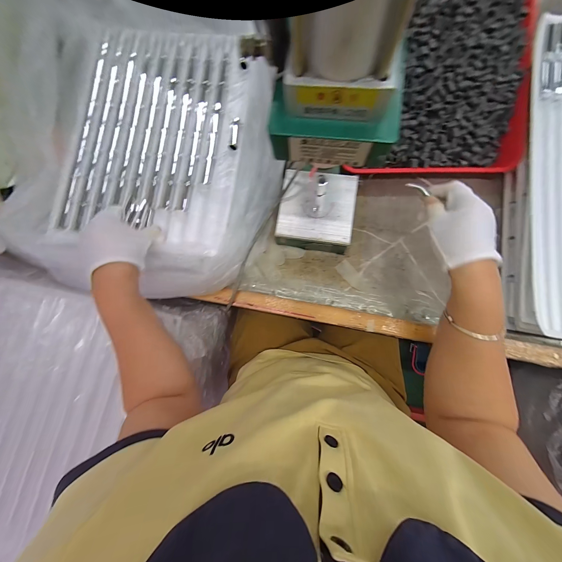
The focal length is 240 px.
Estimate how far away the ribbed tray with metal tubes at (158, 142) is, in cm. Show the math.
Edges: (228, 35), (178, 246)
True span: about 37.0 cm
Span in pixels = sqrt((228 - 178)^2 + (246 - 35)^2) = 217 px
Depth = focal length * true span / span in pixels = 240 * 37.0 / 217 = 40.9 cm
